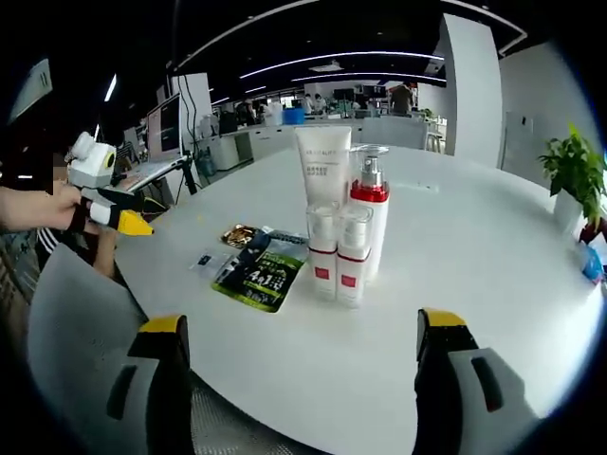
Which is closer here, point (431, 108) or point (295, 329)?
point (295, 329)

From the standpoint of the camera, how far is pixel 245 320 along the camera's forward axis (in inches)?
8.38

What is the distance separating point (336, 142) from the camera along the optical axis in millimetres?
181

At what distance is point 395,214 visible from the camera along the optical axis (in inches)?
14.75

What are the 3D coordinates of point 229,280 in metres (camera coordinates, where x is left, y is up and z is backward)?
(0.106, -0.078, -0.270)

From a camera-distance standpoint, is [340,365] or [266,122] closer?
[340,365]

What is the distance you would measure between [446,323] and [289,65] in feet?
19.00

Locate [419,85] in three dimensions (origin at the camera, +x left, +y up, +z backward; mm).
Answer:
(-3084, 3709, -3571)

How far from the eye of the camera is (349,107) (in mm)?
4125

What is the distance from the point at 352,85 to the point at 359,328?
5681mm

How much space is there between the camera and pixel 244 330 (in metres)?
0.20

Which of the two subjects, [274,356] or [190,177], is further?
[190,177]

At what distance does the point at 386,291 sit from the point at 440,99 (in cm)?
587.8

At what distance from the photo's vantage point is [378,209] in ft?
0.61

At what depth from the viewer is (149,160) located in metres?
0.67

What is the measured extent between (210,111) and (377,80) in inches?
168.95

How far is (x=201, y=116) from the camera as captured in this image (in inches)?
139.63
